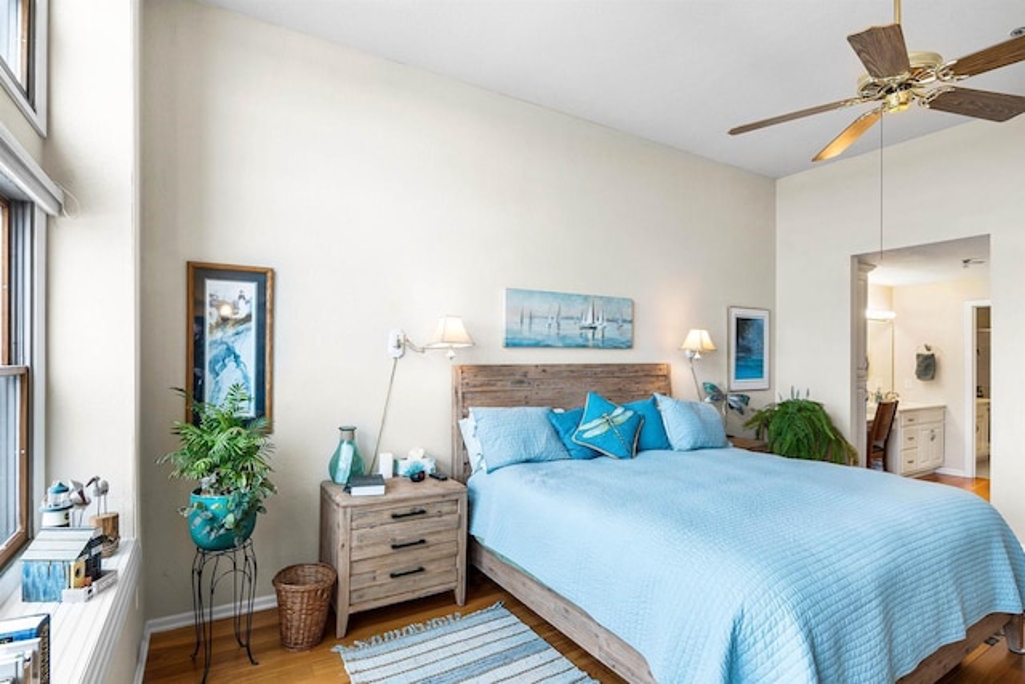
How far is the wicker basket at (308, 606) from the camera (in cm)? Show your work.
Endpoints: (304, 563), (304, 650)
Physical size ≈ 38.9 cm
Size in pixels = 650 − 563 = 87 px
Focal length ≈ 540 px
Distance = focal length × physical size / size in pixels = 540 × 38.9 / 87 = 241.4 cm
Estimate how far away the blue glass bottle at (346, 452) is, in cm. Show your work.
Endpoints: (339, 427), (351, 478)
Physical size ≈ 27.1 cm
Size in pixels = √((351 − 339)² + (478 − 427)²) = 52 px
Distance = focal length × physical size / size in pixels = 540 × 27.1 / 52 = 281.4 cm
